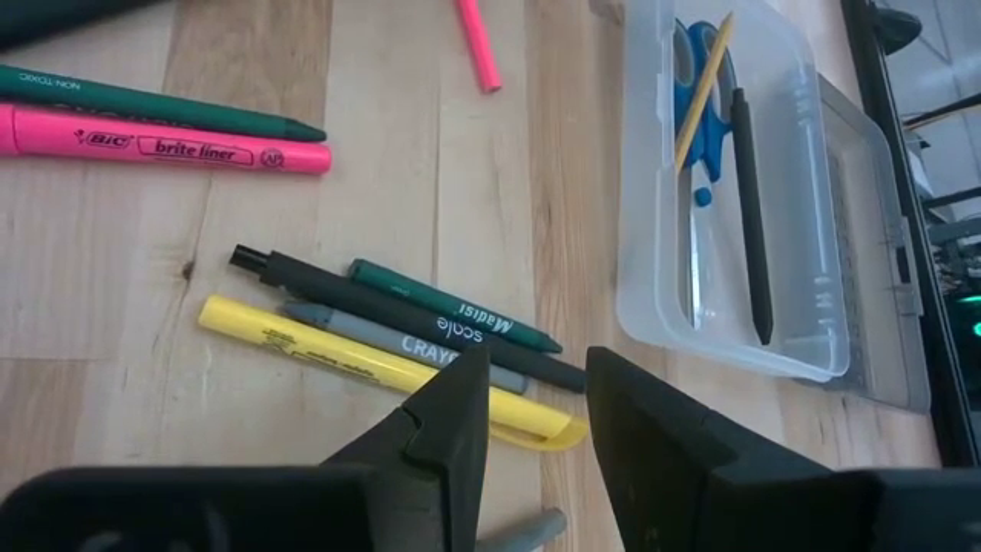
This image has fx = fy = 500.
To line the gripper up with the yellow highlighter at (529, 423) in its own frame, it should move 0.2 cm right and 5.5 cm down.
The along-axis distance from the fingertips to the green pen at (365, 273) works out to 5.3 cm.
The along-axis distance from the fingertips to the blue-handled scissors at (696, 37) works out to 22.2 cm.
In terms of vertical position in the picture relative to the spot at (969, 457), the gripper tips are further up.
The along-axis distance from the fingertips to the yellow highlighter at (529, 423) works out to 5.3 cm.
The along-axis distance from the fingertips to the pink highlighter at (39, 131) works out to 2.8 cm.
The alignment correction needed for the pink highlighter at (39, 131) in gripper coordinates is 12.0 cm left and 4.7 cm up.
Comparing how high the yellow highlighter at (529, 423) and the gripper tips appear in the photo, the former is lower.
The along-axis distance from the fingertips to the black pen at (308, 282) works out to 4.1 cm.
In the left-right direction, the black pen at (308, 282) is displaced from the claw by 6.5 cm left.
